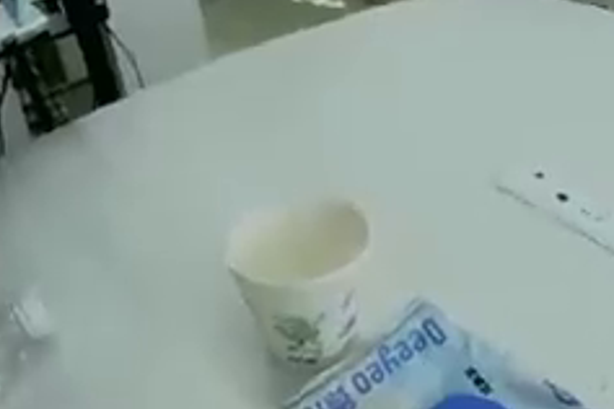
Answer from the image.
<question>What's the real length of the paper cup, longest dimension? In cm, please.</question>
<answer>8.3 cm.</answer>
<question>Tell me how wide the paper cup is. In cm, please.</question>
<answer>5.6 cm.</answer>
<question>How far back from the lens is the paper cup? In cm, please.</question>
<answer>29.1 cm.</answer>
